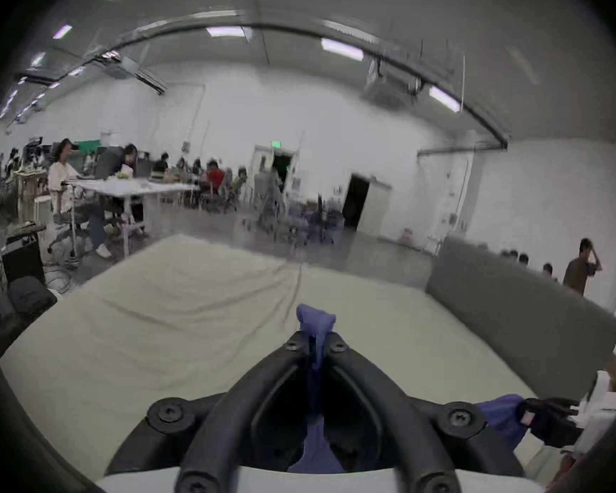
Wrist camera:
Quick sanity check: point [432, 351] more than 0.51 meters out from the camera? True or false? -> True
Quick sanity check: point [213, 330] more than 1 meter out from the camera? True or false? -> False
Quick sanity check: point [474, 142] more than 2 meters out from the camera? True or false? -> True
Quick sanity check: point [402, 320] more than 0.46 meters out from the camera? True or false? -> True
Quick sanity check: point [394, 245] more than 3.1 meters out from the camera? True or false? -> True
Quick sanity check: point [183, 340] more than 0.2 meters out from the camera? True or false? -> True
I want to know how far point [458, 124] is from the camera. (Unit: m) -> About 5.095 meters.
